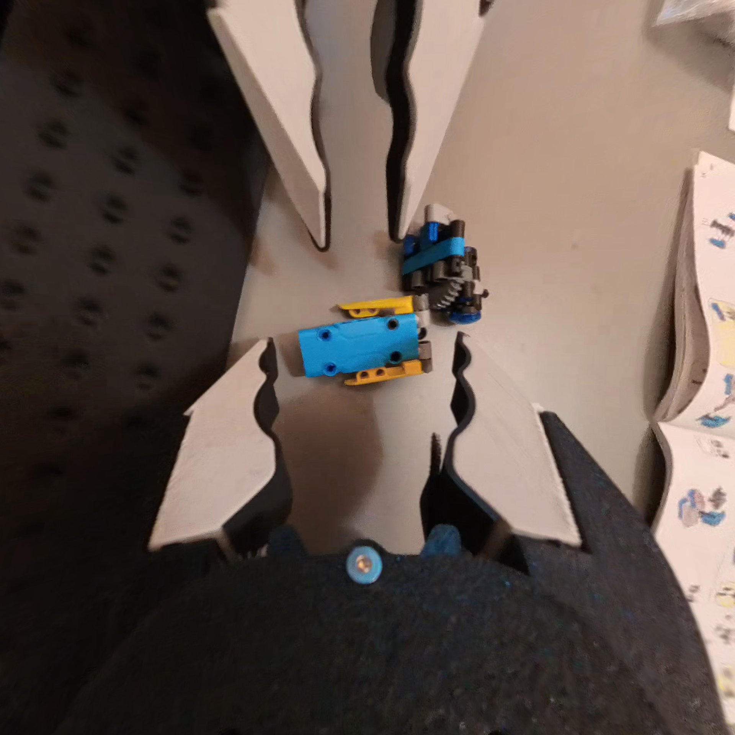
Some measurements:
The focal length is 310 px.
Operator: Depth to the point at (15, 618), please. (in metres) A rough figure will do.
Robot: About 0.11 metres.
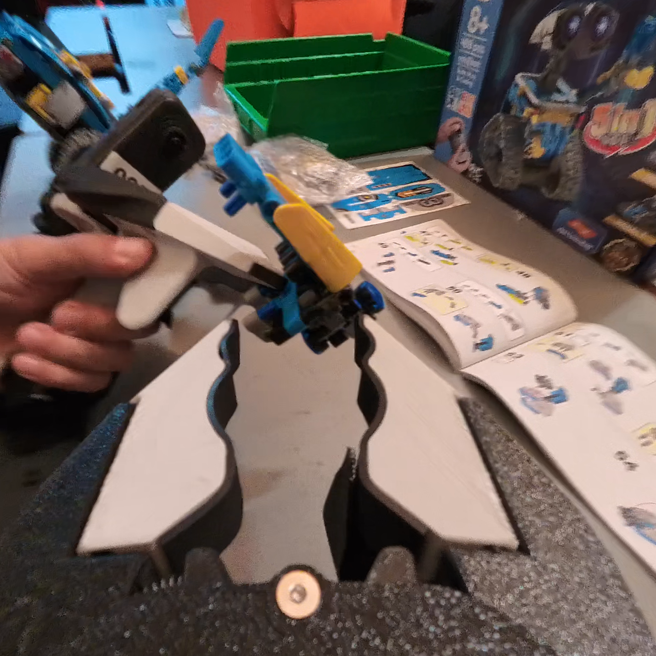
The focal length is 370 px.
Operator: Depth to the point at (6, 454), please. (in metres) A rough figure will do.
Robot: About 0.19 metres.
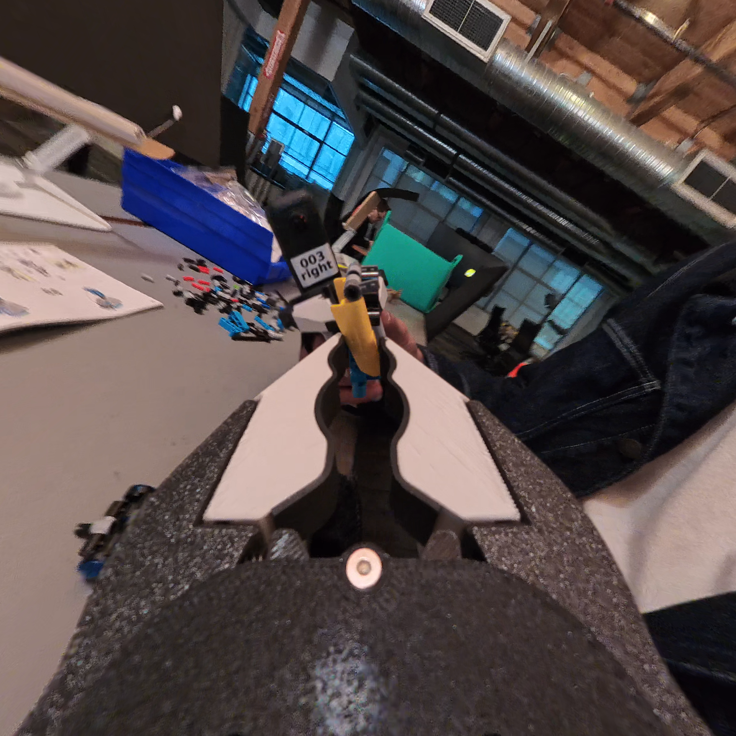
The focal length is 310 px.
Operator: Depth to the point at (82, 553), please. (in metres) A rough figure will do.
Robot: About 0.13 metres.
